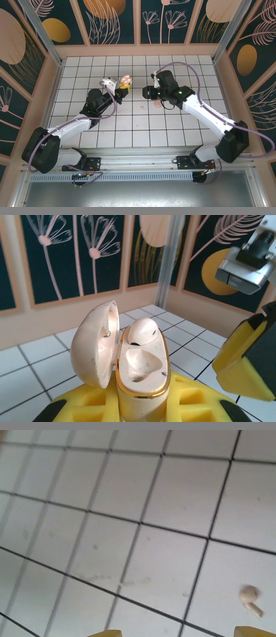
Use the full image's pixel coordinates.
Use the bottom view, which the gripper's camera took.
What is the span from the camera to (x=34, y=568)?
0.461 metres

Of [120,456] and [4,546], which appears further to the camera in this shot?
[4,546]

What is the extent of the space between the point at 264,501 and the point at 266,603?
4.32 inches

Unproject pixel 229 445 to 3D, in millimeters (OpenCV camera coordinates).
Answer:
(112, -108, 328)

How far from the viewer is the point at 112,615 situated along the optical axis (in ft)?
1.173

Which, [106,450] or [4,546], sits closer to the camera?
[106,450]

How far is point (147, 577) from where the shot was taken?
34.4cm

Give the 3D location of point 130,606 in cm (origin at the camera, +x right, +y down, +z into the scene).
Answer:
(-0.9, 9.2, 34.6)

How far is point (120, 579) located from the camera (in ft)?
1.199

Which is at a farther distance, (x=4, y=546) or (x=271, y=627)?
(x=4, y=546)

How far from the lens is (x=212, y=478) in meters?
0.330

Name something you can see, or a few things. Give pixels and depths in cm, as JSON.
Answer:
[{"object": "white tiles", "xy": [158, 490], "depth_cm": 36.8}]

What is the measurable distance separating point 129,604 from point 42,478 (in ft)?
0.967

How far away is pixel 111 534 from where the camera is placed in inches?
15.48

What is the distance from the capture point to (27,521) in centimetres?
50.1

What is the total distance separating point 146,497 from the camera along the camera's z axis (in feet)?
1.234

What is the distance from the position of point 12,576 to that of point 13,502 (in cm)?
14.3

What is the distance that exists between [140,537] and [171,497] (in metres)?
0.066
